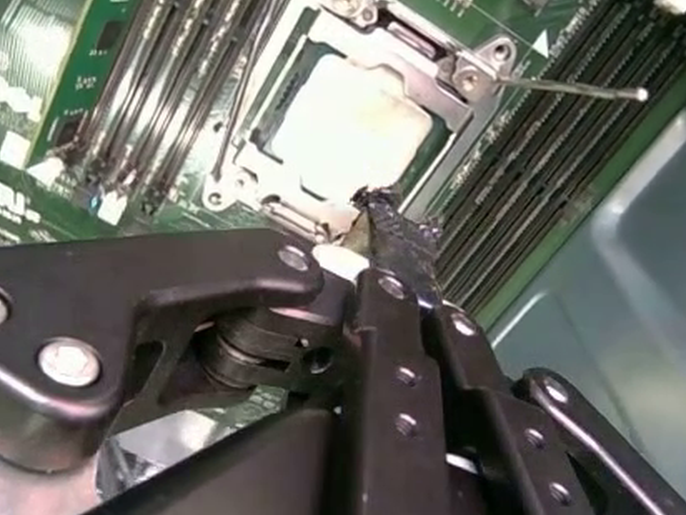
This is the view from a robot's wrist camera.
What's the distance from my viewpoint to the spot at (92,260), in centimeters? 8.8 cm.
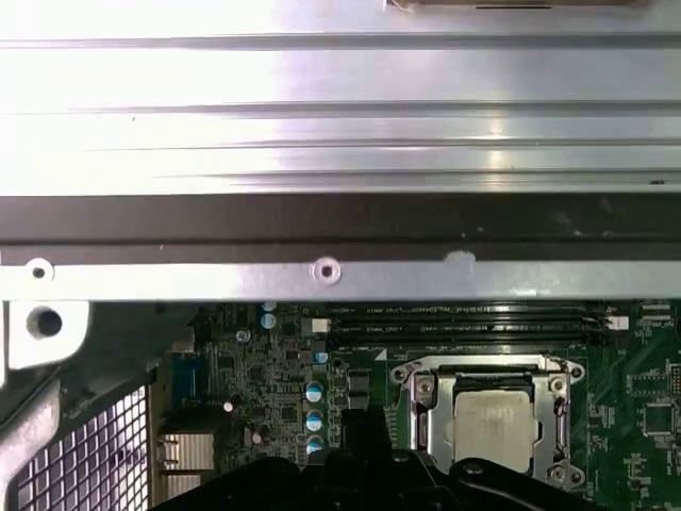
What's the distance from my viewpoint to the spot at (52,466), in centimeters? 12.3 cm.
